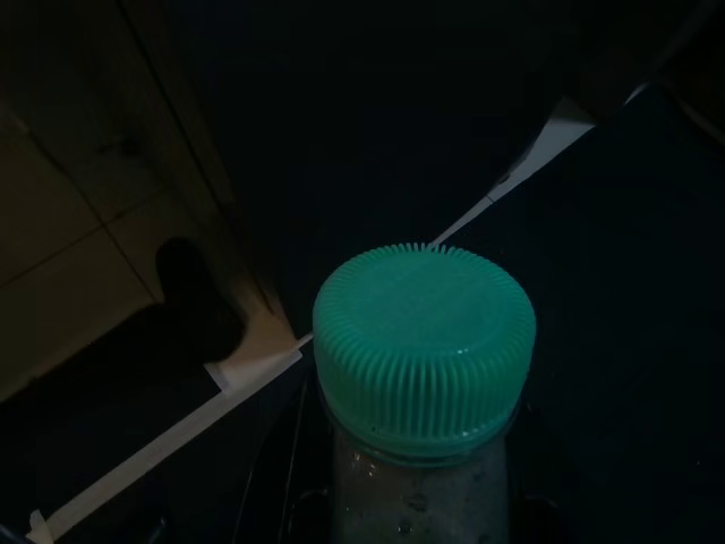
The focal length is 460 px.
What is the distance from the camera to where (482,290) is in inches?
2.93

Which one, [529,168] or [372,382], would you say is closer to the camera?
[372,382]

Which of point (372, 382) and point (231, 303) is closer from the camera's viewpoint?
point (372, 382)

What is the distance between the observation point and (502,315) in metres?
0.069

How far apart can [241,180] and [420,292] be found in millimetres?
222

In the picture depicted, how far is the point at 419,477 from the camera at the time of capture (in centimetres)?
6.8

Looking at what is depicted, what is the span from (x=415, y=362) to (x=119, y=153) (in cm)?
74.9

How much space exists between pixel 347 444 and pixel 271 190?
0.248m

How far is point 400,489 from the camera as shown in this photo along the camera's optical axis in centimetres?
6.9

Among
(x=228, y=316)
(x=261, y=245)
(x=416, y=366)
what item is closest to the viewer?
(x=416, y=366)

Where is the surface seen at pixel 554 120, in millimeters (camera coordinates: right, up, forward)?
(309, 234, 737)

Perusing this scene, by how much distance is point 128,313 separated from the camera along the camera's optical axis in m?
0.589

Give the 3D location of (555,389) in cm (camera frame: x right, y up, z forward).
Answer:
(22.9, -14.6, 54.2)

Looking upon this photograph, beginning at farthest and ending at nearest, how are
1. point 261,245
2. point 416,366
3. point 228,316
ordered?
point 228,316
point 261,245
point 416,366

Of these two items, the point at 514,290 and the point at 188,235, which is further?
the point at 188,235

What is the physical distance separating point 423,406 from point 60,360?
632 millimetres

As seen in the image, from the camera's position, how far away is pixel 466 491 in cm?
6.9

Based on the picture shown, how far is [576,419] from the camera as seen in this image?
1.734 feet

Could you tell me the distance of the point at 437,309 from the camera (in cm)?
7.0

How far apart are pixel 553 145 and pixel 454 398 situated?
738mm

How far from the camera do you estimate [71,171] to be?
0.668 m

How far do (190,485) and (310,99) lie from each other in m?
0.444

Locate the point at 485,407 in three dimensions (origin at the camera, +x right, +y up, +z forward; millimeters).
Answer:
(17, -19, 63)
